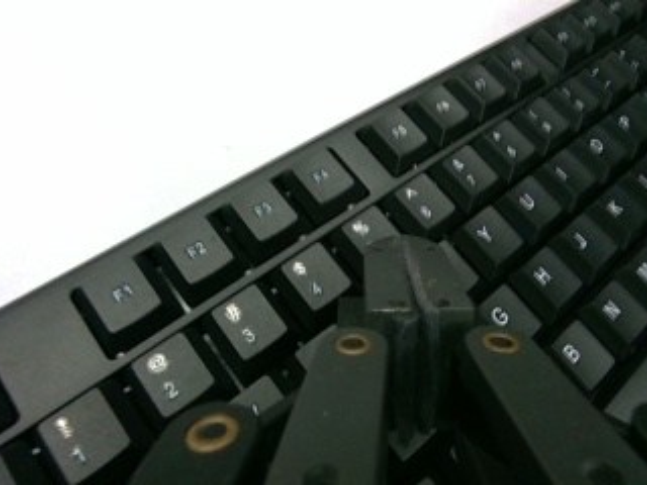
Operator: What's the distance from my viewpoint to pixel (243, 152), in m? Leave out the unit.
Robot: 0.149
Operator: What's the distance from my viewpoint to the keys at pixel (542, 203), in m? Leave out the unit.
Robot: 0.124
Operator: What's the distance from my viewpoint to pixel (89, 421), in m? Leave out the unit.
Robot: 0.092
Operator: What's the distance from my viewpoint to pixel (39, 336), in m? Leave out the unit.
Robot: 0.101
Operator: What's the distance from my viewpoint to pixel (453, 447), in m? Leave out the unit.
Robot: 0.082
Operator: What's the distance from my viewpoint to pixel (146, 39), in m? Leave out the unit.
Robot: 0.168
